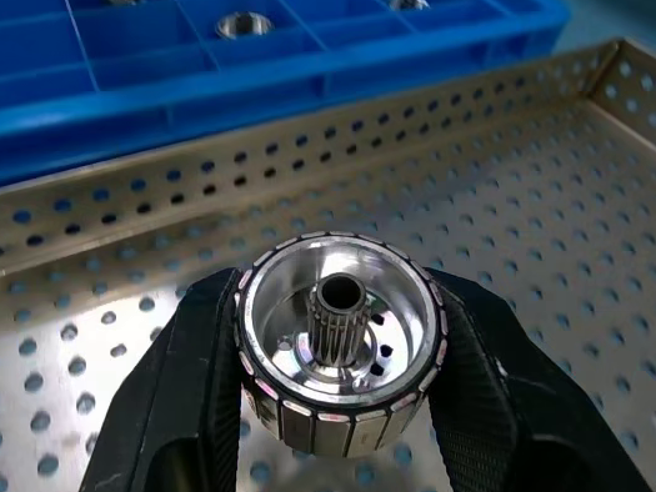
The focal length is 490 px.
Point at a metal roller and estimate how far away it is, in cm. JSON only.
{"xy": [340, 342], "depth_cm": 7.8}
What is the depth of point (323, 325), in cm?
7.7
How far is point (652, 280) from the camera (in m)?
0.218
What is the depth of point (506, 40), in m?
0.252
